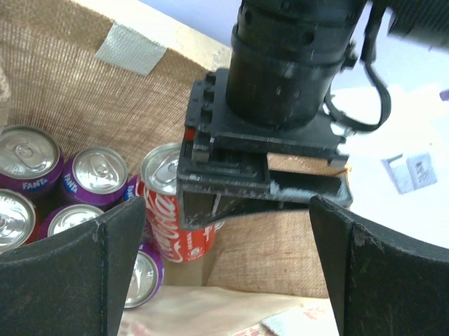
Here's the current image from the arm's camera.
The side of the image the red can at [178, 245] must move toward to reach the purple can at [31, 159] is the left.
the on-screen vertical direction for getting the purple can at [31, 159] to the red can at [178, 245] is down
